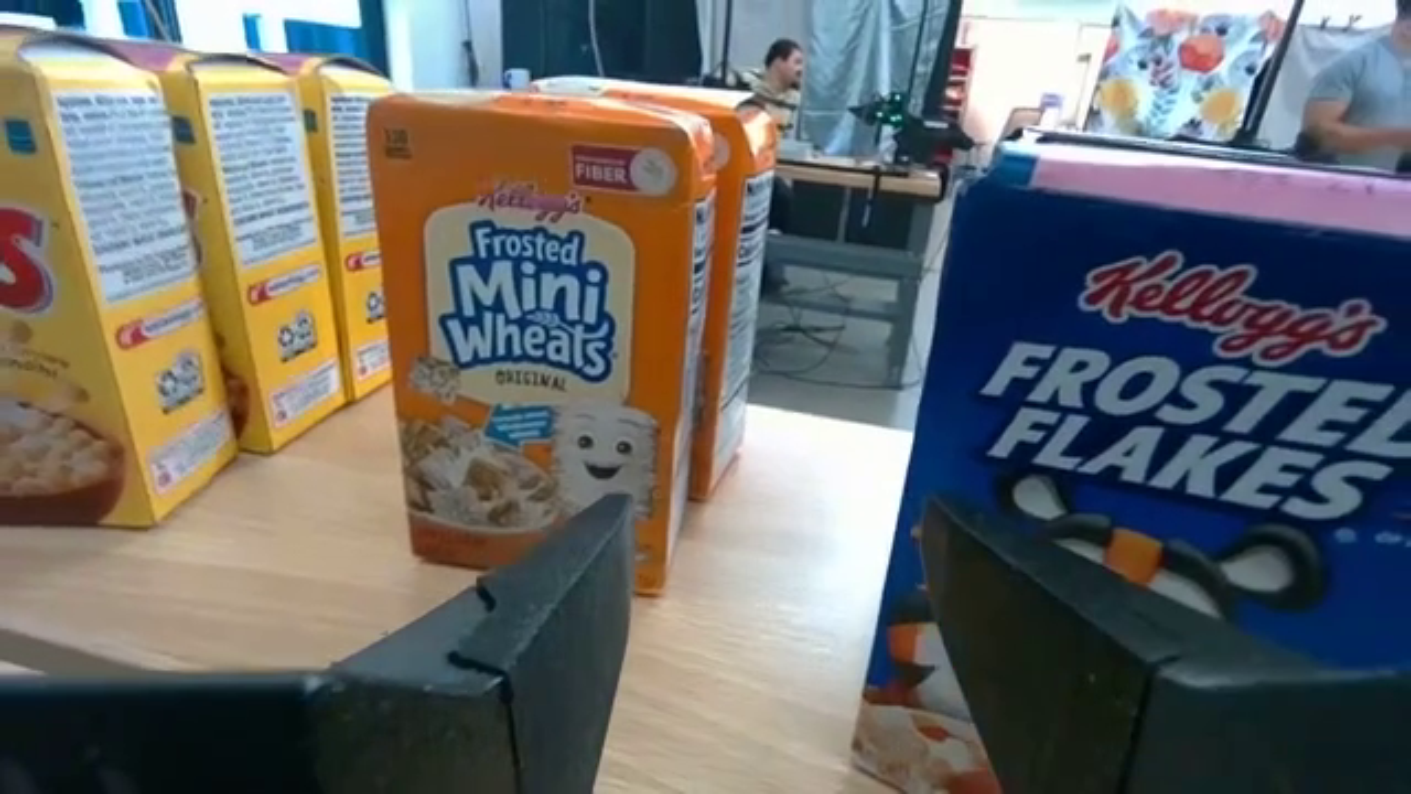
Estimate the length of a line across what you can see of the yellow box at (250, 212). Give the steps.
Physical size ≈ 12.2 cm
Endpoints: (198, 53), (318, 419)
Size in pixels = sqrt((318 - 198)^2 + (419 - 53)^2) = 385 px
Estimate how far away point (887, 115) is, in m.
3.104
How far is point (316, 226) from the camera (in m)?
0.246
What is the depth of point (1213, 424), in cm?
9.9
